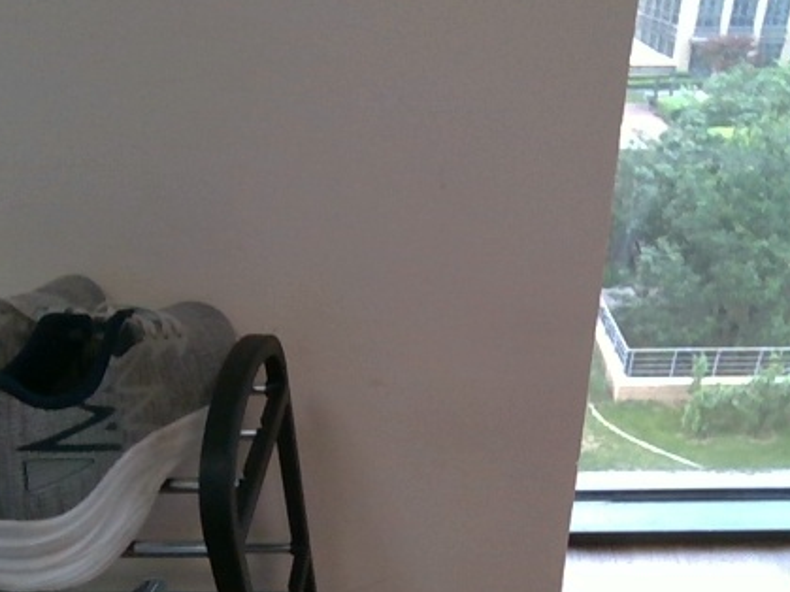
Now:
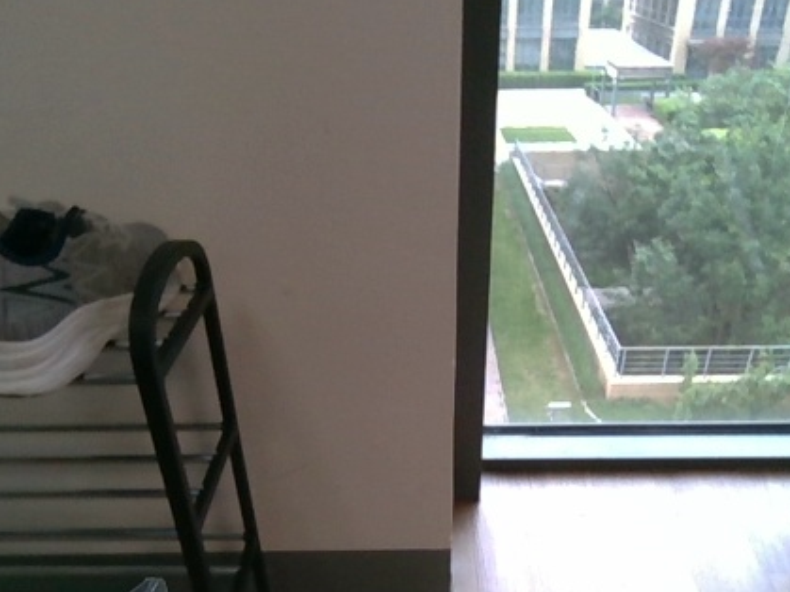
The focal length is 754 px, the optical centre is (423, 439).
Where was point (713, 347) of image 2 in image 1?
[722, 349]
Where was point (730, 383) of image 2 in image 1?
[740, 385]
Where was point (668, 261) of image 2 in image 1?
[674, 260]
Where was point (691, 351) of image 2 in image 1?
[700, 353]
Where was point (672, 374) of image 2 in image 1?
[680, 375]
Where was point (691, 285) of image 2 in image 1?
[697, 285]
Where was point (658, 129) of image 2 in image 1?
[663, 128]
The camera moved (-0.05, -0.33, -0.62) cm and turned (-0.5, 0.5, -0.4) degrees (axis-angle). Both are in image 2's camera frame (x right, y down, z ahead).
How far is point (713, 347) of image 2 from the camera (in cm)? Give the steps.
In image 1: (722, 349)
Lens distortion: small
Without the rotation = (722, 349) rotated by (0.5, -0.5, 0.4) degrees = (715, 345)
Disparity in x = 715 - 713 = 2 px, too small to triangulate
Depth by eye ≈ 125.7 cm
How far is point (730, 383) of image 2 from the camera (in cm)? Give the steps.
In image 1: (740, 385)
Lens distortion: small
Without the rotation = (740, 385) rotated by (0.5, -0.5, 0.4) degrees = (733, 381)
Disparity in x = 733 - 730 = 3 px, too small to triangulate
Depth by eye ≈ 129.7 cm
